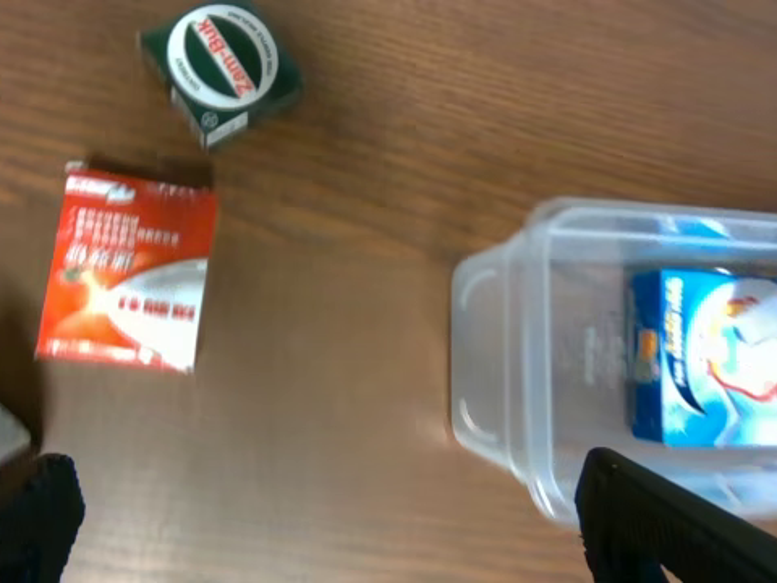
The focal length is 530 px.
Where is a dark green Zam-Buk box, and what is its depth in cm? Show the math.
Location: (232, 75)
Edges: (170, 95), (273, 36)
Apparent size = √((273 − 170)² + (95 − 36)²) = 119 px
Real size ≈ 6.1 cm
Distance = focal length × real size / apparent size = 530 × 6.1 / 119 = 27.2 cm
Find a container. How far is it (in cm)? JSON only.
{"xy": [541, 285], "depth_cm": 21.4}
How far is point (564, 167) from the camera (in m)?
0.331
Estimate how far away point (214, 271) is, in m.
0.280
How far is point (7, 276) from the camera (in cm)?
26.0
